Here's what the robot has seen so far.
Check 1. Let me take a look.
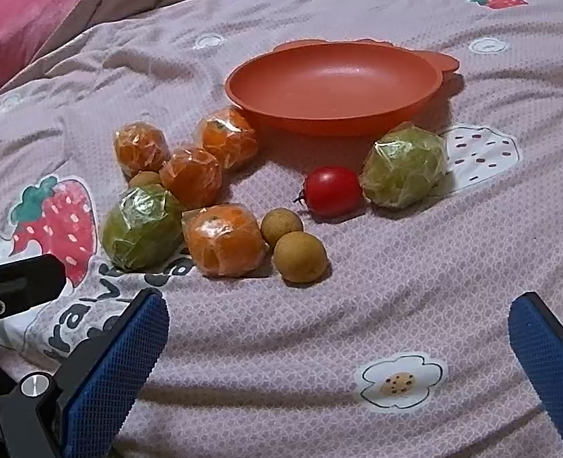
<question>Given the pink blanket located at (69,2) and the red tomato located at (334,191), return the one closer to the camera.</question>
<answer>the red tomato</answer>
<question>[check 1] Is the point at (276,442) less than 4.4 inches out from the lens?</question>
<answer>no</answer>
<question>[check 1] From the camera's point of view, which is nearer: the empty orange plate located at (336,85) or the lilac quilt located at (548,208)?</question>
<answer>the lilac quilt</answer>
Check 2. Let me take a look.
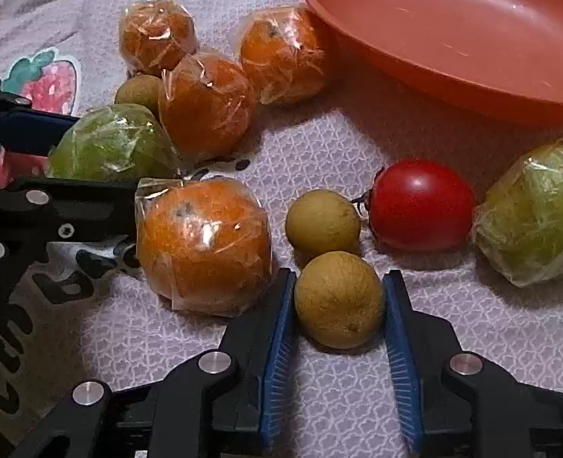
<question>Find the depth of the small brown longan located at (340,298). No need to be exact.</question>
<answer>~4 inches</answer>
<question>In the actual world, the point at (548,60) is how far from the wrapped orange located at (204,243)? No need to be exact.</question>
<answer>~6 inches</answer>
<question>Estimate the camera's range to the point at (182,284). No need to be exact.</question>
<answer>~4 inches</answer>
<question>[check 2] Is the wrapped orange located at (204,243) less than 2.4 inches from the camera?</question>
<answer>no</answer>
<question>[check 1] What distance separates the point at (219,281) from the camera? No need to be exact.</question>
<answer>~9 inches</answer>
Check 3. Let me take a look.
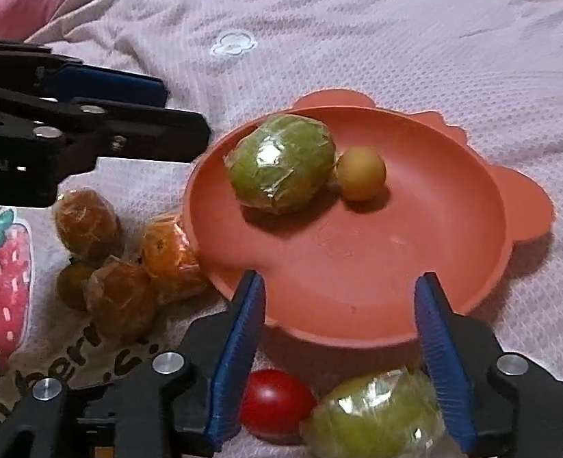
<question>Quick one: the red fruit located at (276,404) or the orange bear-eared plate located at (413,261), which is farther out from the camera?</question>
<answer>the orange bear-eared plate</answer>
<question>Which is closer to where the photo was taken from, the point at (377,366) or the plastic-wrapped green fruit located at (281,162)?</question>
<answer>the point at (377,366)</answer>
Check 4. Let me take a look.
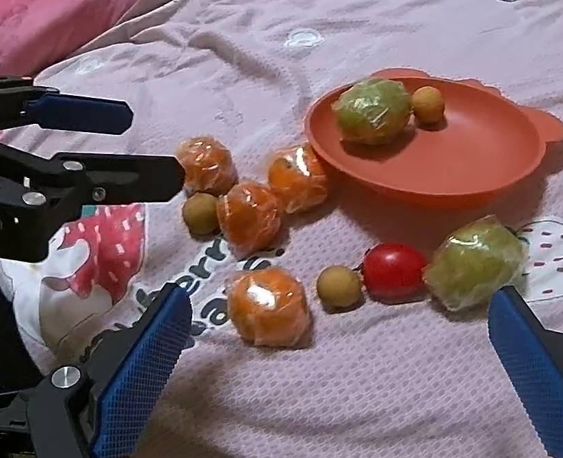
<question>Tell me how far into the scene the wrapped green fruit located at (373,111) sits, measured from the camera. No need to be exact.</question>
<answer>~10 inches</answer>
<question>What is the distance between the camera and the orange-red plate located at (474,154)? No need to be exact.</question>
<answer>~10 inches</answer>
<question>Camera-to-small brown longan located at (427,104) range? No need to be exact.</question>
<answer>~11 inches</answer>
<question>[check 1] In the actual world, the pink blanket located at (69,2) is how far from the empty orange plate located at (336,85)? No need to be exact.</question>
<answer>~16 inches</answer>
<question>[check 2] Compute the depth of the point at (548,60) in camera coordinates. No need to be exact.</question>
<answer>~6 inches</answer>
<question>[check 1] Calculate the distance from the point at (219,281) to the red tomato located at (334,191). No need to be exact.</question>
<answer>~3 inches</answer>
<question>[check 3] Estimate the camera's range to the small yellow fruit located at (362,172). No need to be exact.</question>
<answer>~8 inches</answer>
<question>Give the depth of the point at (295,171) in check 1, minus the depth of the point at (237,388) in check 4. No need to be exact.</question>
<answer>3 inches</answer>
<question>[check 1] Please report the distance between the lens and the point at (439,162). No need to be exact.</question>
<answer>~8 inches</answer>
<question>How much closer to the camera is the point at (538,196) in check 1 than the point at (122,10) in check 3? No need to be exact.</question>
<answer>7 inches</answer>
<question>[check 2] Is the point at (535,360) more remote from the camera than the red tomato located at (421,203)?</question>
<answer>no</answer>
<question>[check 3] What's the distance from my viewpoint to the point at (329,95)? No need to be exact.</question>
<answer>~10 inches</answer>
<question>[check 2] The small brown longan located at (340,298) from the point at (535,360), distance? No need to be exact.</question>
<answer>~2 inches</answer>
